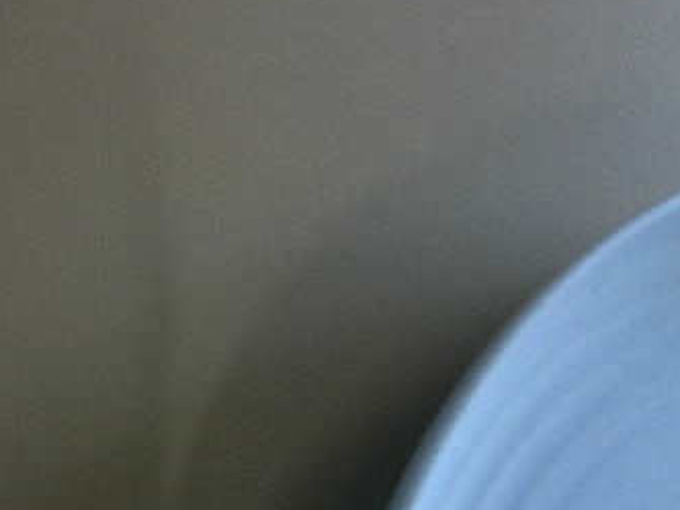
If I'm looking through this camera, how far away is pixel [128, 392]?
About 164 mm from the camera.

What is the distance between the camera and pixel [367, 259]?
It's roughly 184 mm from the lens.

Tell me the distance from the viewpoint to pixel [320, 3].
I'd estimate 186 mm.

